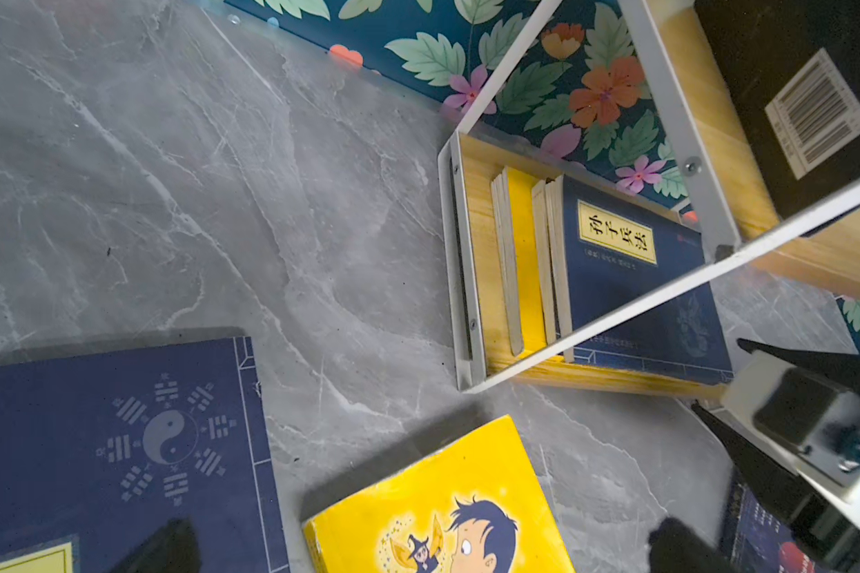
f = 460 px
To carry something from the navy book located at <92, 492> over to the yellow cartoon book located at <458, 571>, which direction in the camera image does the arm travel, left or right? right
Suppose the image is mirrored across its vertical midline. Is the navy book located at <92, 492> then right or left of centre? right
